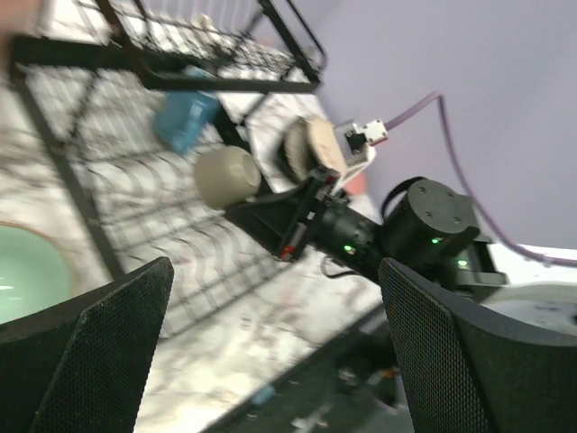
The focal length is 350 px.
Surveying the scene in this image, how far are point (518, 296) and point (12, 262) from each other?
1.575 ft

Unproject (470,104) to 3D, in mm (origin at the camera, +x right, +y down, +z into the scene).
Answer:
(390, -254, 762)

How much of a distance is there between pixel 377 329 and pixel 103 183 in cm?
55.6

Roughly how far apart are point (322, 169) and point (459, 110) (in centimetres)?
56.7

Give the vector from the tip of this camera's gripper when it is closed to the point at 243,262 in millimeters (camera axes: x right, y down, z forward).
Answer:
(-70, 48, 425)

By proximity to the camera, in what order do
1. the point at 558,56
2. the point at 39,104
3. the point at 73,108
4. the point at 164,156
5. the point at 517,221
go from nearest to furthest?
the point at 39,104, the point at 73,108, the point at 164,156, the point at 558,56, the point at 517,221

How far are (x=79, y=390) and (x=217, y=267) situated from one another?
45.7 centimetres

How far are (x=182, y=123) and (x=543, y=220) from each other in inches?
27.93

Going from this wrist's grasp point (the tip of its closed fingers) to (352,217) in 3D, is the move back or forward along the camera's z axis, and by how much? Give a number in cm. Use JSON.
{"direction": "forward", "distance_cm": 20.7}

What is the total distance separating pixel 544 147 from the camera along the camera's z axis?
2.241 feet

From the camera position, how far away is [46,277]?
29.5cm

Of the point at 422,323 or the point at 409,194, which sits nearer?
the point at 422,323

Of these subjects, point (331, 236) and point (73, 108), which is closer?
point (331, 236)

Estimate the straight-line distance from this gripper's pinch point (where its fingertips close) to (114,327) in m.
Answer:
0.067

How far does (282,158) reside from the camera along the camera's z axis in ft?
2.397

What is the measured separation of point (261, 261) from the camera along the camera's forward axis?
1.961 feet

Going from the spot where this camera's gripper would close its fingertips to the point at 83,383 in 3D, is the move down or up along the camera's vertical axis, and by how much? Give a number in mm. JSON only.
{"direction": "down", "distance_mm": 22}

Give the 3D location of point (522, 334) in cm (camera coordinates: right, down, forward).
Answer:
(4.6, 2.2, 6.9)

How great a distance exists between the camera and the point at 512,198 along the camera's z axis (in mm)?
735

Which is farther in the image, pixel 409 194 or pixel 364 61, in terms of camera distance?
pixel 364 61

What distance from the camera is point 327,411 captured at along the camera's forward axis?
1.797ft

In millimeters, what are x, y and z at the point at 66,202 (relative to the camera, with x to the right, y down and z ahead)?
(-279, -23, 434)

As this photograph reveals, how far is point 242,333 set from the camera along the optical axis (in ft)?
1.691

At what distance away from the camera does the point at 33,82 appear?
0.471 metres

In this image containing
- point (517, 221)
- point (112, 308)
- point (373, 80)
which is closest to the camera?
point (112, 308)

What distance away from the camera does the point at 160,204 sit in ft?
1.703

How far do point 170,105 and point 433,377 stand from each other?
51.3cm
